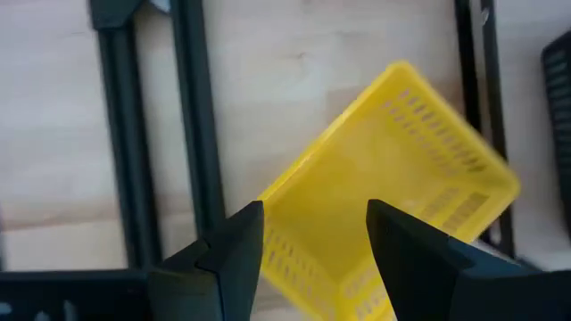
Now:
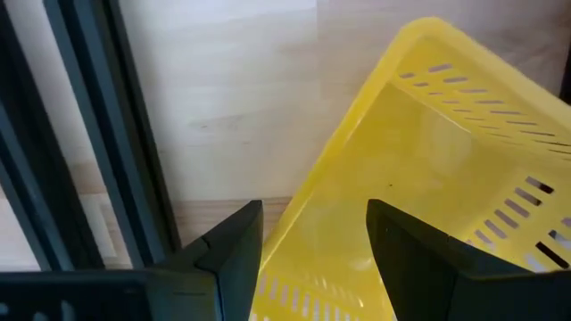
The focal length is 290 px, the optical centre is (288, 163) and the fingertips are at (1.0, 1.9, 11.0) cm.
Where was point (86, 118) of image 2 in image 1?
[189, 155]
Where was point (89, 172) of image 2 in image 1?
[171, 200]
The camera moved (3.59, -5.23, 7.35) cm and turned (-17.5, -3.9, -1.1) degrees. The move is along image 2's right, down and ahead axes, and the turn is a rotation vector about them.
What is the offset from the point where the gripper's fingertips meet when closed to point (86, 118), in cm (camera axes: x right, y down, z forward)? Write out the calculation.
In image 1: (189, 155)
Lens distortion: small
With the camera's turn undone = (189, 155) rotated by (17.5, 3.9, 1.1) degrees = (207, 62)
Parallax in x = 207 - 86 = 121 px
Pixels from centre = 207 - 288 = -81 px
Depth = (focal length × move right - pixels from centre × move ahead) / parallax = (290 × 3.59 - (-81) × 7.35) / 121 = (1041.1 - (-595.35)) / 121 = 1636.45 / 121 = 13.5 cm
Right of the camera ≈ -9.5 cm
Down from the camera ≈ -2.2 cm
From the fingertips = (right, down, depth) - fingertips = (-9.5, -2.2, 13.5) - (1.0, 1.9, 11.0) = (-10.5, -4.1, 2.5) cm
If I closed now, would that point be between the fingertips? no
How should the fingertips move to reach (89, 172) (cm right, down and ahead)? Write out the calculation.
In image 1: (171, 200)
Lens distortion: small
With the camera's turn undone = (171, 200) rotated by (17.5, 3.9, 1.1) degrees = (193, 109)
Parallax in x = 193 - 89 = 104 px
Pixels from centre = 193 - 288 = -95 px
Depth = (focal length × move right - pixels from centre × move ahead) / parallax = (290 × 3.59 - (-95) × 7.35) / 104 = (1041.1 - (-698.25)) / 104 = 1739.35 / 104 = 16.7 cm
Right of the camera = (x - centre x) × depth / focal length = (89 - 288) × 16.7 / 290 = -11.5 cm
Down from the camera = (y - centre y) × depth / focal length = (172 - 163) × 16.7 / 290 = 0.5 cm
From the fingertips = (right, down, depth) - fingertips = (-11.5, 0.5, 16.7) - (1.0, 1.9, 11.0) = (-12.5, -1.4, 5.7) cm
If I closed now, would that point be between the fingertips? no
